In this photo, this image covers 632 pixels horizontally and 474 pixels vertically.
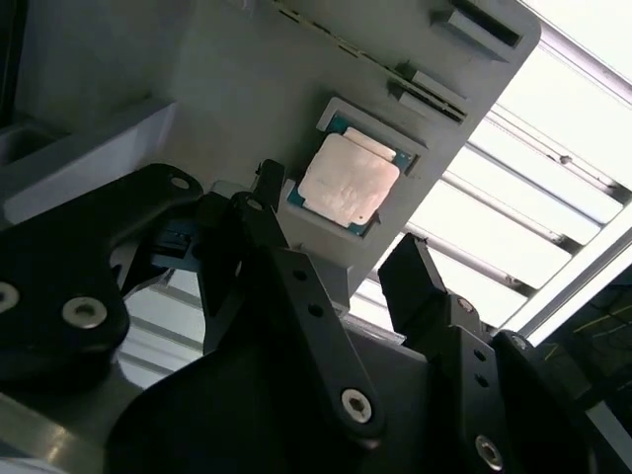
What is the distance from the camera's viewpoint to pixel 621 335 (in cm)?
129.9

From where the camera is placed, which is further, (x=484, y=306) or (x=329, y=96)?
(x=484, y=306)

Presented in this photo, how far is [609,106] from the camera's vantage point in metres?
0.201

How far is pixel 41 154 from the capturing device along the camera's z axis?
0.389ft

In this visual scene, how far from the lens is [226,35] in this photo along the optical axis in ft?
0.593

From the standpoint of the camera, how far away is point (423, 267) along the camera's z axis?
0.130 meters

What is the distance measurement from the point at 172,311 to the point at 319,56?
0.633ft

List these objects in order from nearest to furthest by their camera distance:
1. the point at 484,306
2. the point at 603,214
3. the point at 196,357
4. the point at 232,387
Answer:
the point at 232,387
the point at 603,214
the point at 484,306
the point at 196,357

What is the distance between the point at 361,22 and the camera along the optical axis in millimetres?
177

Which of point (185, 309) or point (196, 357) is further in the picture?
point (196, 357)

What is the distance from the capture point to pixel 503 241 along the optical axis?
241mm

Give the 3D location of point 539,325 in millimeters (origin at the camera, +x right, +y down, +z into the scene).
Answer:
(158, 63, 272)

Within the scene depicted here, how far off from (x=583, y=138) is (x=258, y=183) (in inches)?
7.28

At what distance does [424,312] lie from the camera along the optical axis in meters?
0.122

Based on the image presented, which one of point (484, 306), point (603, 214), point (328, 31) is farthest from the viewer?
point (484, 306)

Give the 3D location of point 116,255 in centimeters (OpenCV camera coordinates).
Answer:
(-3.9, 0.4, 7.7)

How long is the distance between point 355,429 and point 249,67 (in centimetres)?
17.5

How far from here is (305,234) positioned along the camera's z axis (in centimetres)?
23.3

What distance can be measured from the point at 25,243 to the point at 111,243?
0.045 feet

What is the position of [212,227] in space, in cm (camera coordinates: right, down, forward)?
(-2.7, -0.2, 10.5)

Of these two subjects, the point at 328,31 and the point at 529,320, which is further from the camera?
the point at 529,320

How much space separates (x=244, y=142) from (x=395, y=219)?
0.095 meters

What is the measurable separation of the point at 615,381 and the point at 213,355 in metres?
1.649
